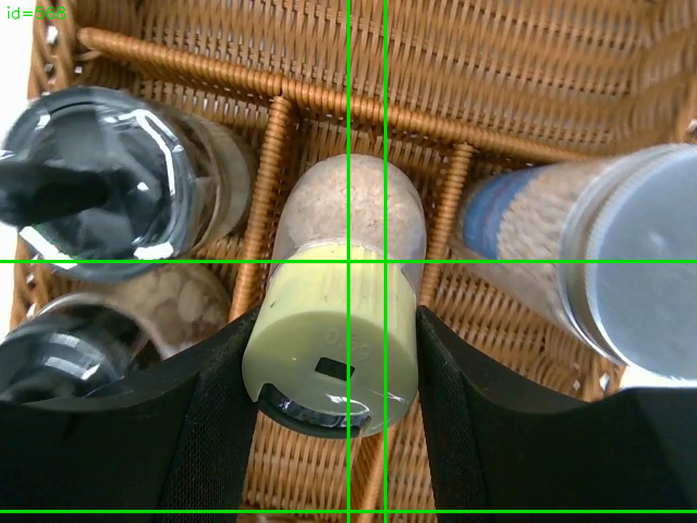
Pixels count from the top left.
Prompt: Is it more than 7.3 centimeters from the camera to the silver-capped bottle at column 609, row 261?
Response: yes

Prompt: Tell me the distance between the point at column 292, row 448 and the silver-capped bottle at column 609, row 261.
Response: 23.6 centimeters

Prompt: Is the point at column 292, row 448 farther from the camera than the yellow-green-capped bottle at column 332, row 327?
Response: yes

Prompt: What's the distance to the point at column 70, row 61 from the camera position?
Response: 18.0 centimeters

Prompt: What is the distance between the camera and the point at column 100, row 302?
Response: 16.3 centimeters

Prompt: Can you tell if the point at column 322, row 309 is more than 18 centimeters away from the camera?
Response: no

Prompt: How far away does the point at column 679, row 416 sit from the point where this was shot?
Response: 3.2 centimeters

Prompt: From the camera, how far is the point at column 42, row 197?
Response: 10.3 centimeters

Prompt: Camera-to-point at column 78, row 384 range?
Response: 13.7 centimeters

